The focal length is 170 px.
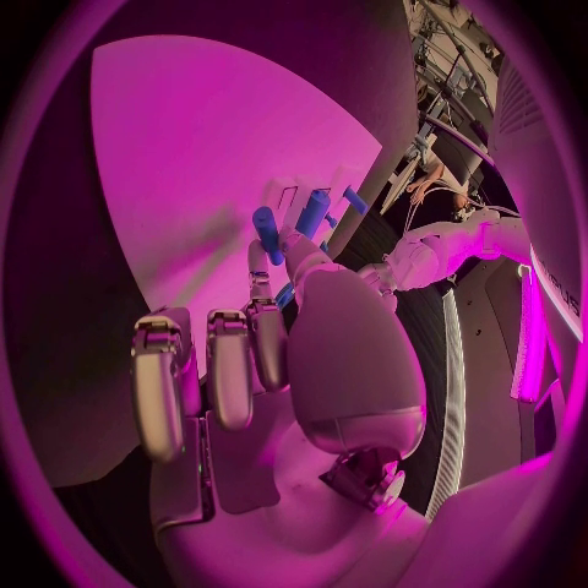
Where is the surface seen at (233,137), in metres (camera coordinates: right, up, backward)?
(-0.032, 0.072, -0.076)

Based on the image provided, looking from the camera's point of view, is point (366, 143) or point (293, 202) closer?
point (293, 202)

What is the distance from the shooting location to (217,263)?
0.458ft

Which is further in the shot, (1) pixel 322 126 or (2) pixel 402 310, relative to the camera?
(2) pixel 402 310

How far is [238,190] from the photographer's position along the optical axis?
0.10 m

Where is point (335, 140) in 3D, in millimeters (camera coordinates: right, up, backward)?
(49, 131, -143)

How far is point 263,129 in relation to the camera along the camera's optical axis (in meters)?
0.09

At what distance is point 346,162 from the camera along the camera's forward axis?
0.629 ft

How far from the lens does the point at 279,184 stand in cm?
12.2

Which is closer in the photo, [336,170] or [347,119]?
[347,119]

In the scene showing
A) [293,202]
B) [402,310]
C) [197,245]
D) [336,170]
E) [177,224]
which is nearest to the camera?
[177,224]

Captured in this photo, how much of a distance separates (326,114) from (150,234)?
0.15 metres

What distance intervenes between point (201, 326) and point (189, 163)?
156 mm

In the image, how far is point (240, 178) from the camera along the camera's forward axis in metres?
0.10

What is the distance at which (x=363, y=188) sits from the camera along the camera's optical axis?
1.111 ft

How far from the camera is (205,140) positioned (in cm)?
6.5

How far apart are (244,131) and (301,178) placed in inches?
3.05

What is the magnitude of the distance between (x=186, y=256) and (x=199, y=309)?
6.8 cm

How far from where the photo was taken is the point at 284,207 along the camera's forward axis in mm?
143

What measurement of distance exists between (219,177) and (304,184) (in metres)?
0.08

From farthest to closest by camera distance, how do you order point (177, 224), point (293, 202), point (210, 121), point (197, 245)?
1. point (293, 202)
2. point (197, 245)
3. point (177, 224)
4. point (210, 121)

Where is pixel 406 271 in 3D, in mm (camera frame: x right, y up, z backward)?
(254, 40, -307)

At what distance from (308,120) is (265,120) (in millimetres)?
43
